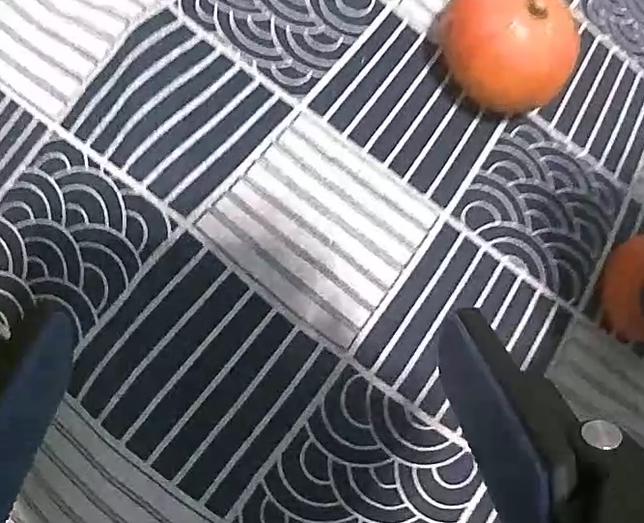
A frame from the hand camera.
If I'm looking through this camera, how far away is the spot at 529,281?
239 mm
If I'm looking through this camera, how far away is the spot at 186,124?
217 mm
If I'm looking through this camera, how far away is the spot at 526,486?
80 mm
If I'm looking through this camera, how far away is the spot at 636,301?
210 mm
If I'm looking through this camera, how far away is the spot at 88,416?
180 mm
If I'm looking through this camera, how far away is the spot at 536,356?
229 mm
